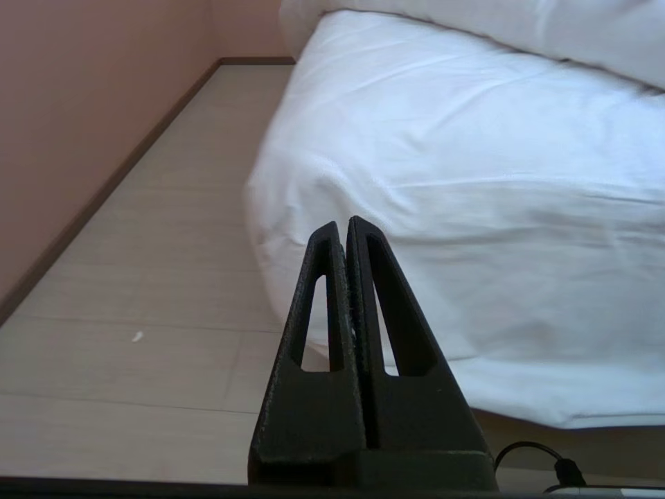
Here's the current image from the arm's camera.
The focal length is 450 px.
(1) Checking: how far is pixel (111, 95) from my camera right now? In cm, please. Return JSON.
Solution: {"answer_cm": 140.9}
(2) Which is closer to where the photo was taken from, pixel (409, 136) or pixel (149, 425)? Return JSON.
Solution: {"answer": "pixel (409, 136)"}
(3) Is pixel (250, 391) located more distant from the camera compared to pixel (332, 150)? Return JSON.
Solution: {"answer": true}
